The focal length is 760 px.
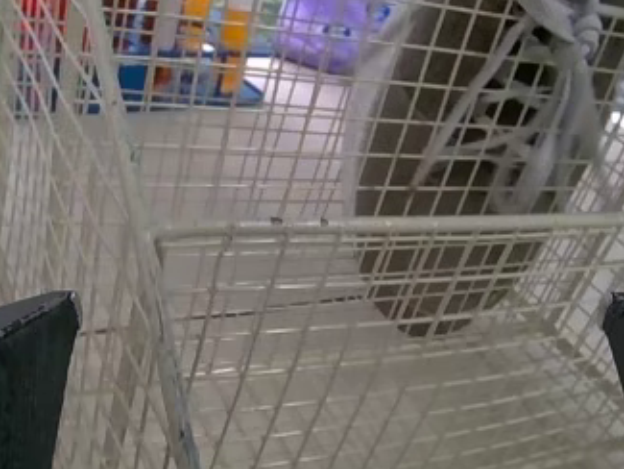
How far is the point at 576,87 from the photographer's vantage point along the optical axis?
0.268 m

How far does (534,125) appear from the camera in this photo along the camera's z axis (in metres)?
0.279

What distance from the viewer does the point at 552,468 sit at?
0.305 m

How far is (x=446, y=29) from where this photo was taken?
274mm

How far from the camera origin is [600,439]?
32.3 centimetres

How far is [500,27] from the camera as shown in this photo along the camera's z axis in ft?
0.881
